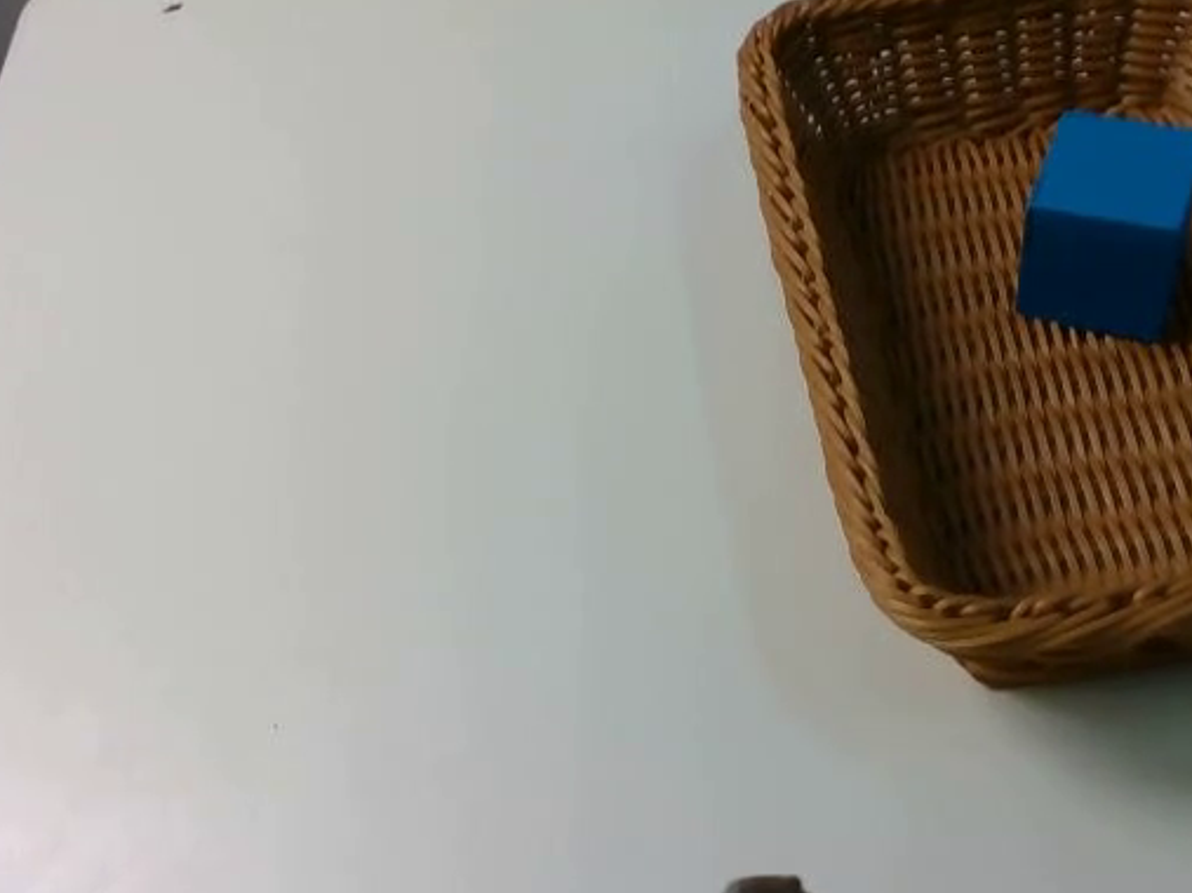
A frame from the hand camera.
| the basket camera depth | 18 inches |
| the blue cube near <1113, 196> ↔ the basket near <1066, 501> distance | 4 inches |
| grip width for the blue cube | 2 inches |
